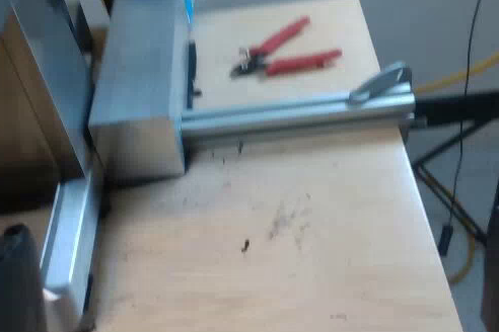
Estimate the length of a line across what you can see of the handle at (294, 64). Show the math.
Actual span ≈ 9.1 cm
Edge pixels: (266, 69), (340, 56)
Span in pixels = sqrt((340 - 266)^2 + (69 - 56)^2) = 75 px
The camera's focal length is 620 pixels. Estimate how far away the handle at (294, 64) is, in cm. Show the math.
Distance = focal length * actual span / span in pixels = 620 * 9.1 / 75 = 75.2 cm
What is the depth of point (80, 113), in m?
0.584
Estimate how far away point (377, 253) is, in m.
0.530
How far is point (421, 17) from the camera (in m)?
1.410
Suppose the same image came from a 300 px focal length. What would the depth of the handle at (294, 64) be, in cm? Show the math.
Distance = focal length * actual span / span in pixels = 300 * 9.1 / 75 = 36.4 cm
